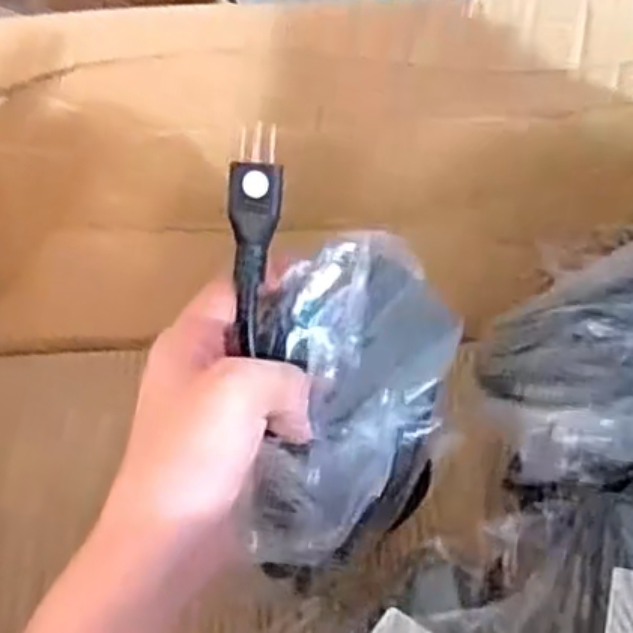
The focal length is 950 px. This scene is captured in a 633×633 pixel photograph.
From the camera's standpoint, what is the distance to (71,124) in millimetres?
566

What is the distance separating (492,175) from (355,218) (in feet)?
0.29

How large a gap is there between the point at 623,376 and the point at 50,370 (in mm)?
336

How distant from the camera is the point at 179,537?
1.152 feet

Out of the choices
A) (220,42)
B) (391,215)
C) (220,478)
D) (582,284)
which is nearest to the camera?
(220,478)

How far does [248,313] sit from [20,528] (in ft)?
0.79

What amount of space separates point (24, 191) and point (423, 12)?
26.3 centimetres

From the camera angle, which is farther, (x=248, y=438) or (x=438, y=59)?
(x=438, y=59)

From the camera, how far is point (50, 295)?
2.037 feet

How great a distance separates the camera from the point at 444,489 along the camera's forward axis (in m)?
0.56

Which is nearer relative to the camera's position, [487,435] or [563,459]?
[563,459]

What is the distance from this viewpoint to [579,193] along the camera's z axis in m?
0.60

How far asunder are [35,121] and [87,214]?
68 millimetres

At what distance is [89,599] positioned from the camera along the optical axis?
341 millimetres

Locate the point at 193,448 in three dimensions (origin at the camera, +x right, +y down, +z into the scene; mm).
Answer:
(-46, 49, 353)

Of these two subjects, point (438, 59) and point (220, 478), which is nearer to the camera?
point (220, 478)

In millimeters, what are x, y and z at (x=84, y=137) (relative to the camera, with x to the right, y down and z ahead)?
(-139, -107, 573)

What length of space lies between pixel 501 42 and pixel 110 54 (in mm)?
224

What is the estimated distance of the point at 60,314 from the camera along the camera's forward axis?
0.62 m

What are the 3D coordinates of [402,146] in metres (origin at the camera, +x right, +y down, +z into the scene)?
(0.052, -0.103, 0.580)

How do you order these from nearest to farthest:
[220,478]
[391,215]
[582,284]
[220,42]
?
[220,478] < [582,284] < [220,42] < [391,215]

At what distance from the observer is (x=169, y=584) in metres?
0.35

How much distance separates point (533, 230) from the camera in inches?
24.14
